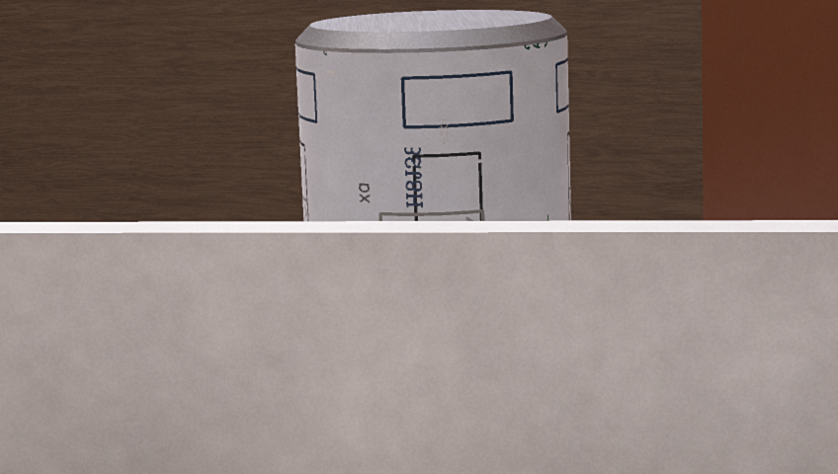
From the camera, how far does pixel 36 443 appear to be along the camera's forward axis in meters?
0.423

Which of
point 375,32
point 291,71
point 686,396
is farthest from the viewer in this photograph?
point 291,71

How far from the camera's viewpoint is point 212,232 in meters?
0.405

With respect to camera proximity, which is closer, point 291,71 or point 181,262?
point 181,262

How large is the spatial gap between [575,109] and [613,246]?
295.3 centimetres

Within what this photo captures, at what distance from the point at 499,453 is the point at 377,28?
13.6cm

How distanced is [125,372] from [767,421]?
141 mm

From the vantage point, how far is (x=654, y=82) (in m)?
3.279

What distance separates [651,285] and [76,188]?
10.818ft

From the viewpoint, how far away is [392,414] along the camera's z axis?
0.407 meters

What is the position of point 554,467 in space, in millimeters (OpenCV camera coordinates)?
(29, 50, 403)

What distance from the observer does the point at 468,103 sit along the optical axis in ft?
1.561

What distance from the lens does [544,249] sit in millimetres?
393

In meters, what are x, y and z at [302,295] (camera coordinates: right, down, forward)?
(-0.025, 0.013, 0.405)

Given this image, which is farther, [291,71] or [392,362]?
[291,71]

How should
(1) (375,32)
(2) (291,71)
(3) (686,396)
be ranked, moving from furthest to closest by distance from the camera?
(2) (291,71) → (1) (375,32) → (3) (686,396)

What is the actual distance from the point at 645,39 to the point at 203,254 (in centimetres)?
291.7

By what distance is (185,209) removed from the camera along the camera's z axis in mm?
3559

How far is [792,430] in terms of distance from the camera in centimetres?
39.2

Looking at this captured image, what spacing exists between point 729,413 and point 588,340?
0.110 feet

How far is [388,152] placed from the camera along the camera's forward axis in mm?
479

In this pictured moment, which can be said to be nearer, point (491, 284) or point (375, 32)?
point (491, 284)

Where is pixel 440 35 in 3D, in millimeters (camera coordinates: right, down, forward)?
(5, -51, 475)
